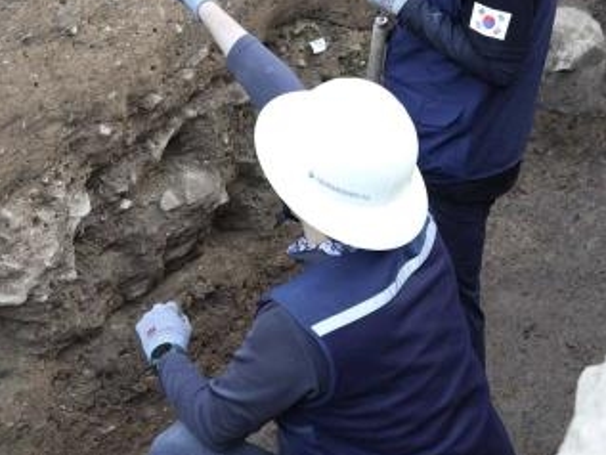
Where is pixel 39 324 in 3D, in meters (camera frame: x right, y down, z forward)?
(-0.63, 0.23, 3.47)

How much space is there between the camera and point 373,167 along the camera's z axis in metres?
2.31

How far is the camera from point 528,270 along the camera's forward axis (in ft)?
13.7

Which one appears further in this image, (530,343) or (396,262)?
(530,343)

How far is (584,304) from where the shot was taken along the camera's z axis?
403 cm

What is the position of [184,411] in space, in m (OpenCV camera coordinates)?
(-0.21, 0.32, 2.55)

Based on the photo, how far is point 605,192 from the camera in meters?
4.46

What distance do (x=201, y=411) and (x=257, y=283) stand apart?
1.55 m

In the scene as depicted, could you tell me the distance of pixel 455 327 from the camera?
252 centimetres

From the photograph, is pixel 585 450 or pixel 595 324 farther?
pixel 595 324

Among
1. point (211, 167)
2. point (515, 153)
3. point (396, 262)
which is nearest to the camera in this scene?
point (396, 262)

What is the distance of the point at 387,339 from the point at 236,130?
1.53m

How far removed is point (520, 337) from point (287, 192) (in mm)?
1719

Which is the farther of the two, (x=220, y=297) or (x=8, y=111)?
(x=220, y=297)

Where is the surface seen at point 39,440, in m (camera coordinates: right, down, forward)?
(-0.64, 0.52, 3.54)

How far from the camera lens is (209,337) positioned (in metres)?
3.97

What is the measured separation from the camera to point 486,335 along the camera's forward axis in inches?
155

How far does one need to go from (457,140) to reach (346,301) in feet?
2.53

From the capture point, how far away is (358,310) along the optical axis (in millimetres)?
2366

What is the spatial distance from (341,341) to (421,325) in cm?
15

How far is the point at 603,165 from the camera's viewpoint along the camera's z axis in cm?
456

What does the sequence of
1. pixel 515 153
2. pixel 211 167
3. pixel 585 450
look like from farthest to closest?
pixel 211 167 > pixel 515 153 > pixel 585 450

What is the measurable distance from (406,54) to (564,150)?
168 cm
